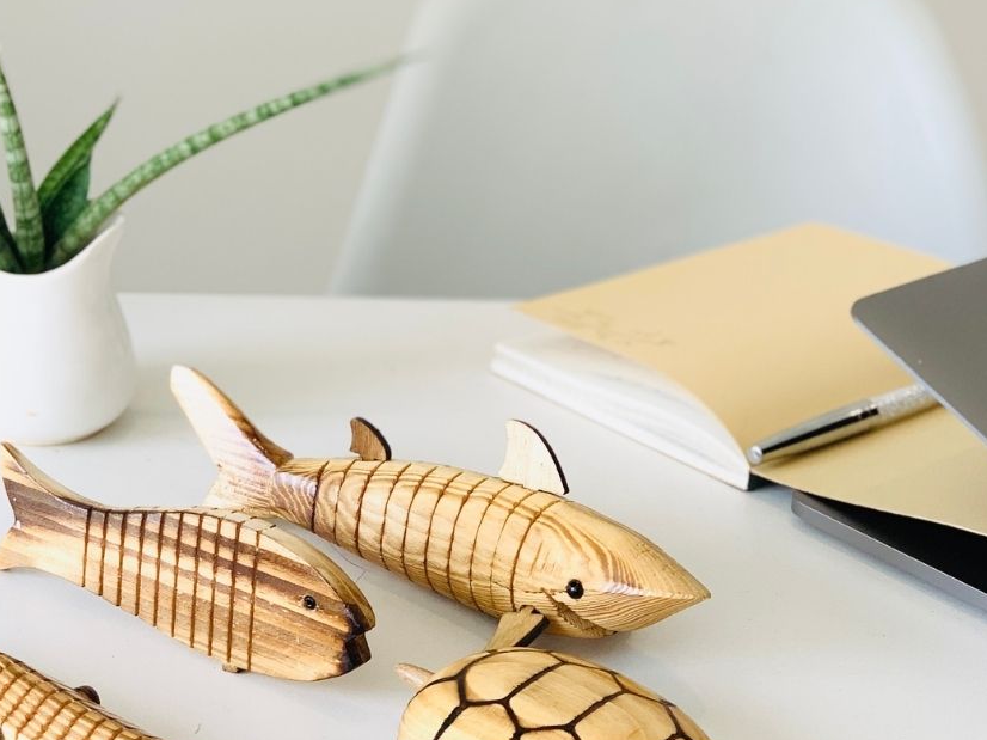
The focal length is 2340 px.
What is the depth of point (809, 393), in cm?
101.8
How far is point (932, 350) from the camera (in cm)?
89.5
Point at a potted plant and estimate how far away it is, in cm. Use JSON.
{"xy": [28, 268], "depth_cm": 99.3}
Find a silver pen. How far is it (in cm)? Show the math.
Location: (844, 423)
Edges: (747, 456), (931, 393)
Apparent span = √((931 − 747)² + (456 − 393)²) = 194 px
Physical span ≈ 8.2 cm
Depth = focal length × physical span / apparent span = 2340 × 8.2 / 194 = 98.9 cm
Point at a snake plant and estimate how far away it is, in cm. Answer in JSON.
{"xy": [34, 206], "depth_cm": 97.5}
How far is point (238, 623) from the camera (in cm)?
83.3
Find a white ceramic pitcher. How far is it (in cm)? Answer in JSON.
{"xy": [25, 342], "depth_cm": 97.7}
